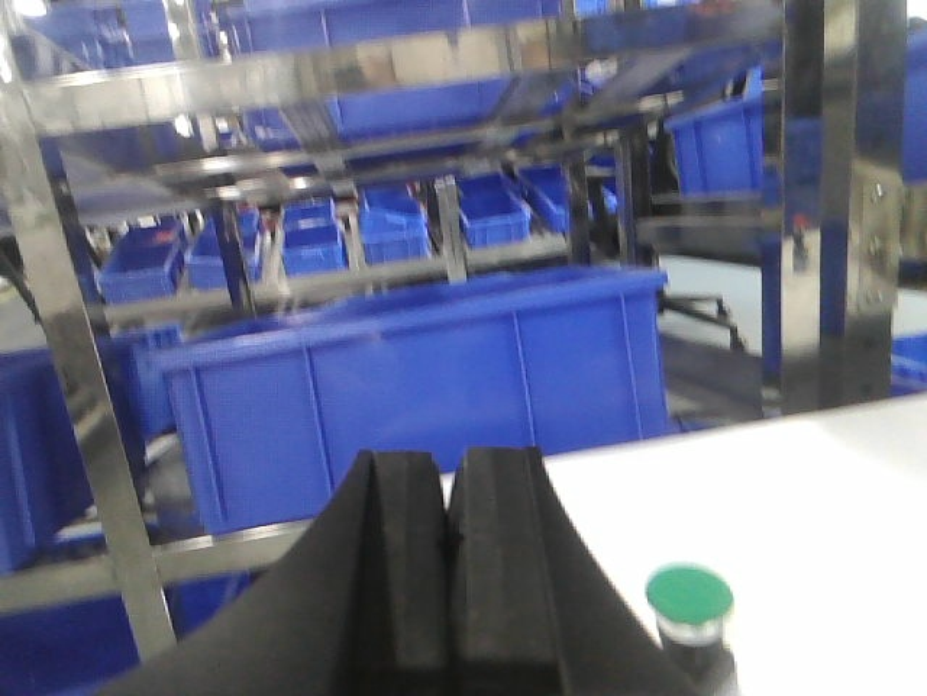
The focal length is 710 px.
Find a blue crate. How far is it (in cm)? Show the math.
Pixel: (422, 393)
Opposite edges: (183, 441), (658, 336)
Span in pixels = √((658 − 183)² + (441 − 336)²) = 486 px
Actual span ≈ 43.8 cm
Depth = focal length × actual span / span in pixels = 710 × 43.8 / 486 = 64.0 cm
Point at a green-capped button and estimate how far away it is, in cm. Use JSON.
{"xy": [691, 598], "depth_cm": 29.5}
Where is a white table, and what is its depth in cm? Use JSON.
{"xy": [811, 508], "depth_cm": 48.1}
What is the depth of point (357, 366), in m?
0.633
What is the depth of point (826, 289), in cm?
69.3
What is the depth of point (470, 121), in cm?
99.8
